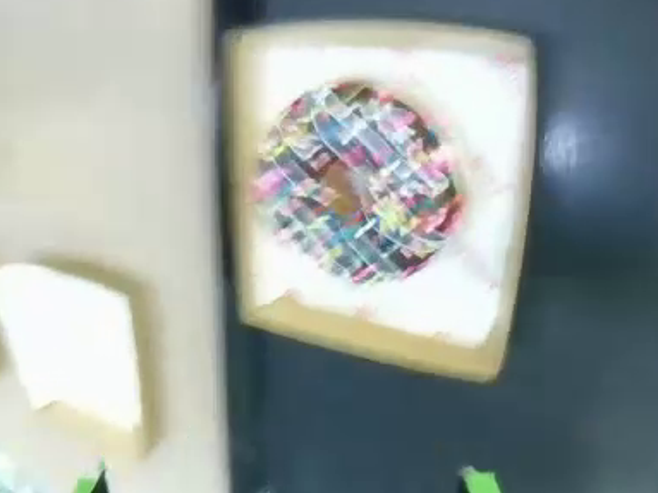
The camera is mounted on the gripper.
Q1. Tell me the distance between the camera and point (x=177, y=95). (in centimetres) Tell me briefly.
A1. 33.0 cm from the camera.

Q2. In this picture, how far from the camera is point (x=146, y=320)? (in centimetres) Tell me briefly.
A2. Approximately 40.2 cm.

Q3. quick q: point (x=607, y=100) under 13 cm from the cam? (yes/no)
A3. No.

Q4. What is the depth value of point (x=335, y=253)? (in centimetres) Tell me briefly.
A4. 27.4 cm.

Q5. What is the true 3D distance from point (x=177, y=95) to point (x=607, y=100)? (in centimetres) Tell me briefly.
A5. Best guess: 21.9 cm.

